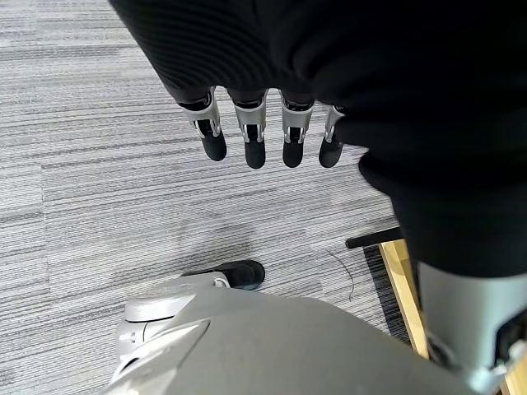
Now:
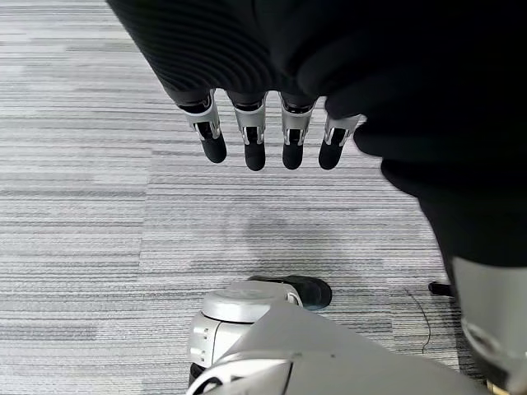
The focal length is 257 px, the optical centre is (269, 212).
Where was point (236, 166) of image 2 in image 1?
[147, 167]
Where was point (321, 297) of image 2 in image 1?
[255, 276]
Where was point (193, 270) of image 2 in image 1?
[115, 282]
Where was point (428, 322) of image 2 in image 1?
[350, 274]
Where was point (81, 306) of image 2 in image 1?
out of view
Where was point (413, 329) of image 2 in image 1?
[339, 283]
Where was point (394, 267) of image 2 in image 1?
[315, 233]
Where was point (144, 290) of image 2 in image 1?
[62, 316]
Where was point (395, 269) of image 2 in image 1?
[316, 235]
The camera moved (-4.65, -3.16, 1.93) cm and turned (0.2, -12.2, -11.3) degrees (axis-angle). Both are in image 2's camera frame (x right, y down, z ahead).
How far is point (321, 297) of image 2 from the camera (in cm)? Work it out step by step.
In image 1: (255, 276)
Lens distortion: small
Corrected for the turn = (255, 276) rotated by (-0.2, 12.2, 11.3) degrees = (297, 279)
Shift in x = 297 - 321 = -24 px
Pixels from centre = 297 - 269 = 28 px
Depth = (focal length * move right - pixels from centre * move ahead) / shift = (257 * (-4.65) - 28 * 1.93) / (-24) = (-1195.05 - 54.04) / (-24) = -1249.09 / (-24) = 52.0 cm
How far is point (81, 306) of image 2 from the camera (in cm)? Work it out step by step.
In image 1: out of view, so can't triangulate
Depth by eye: about 50.4 cm
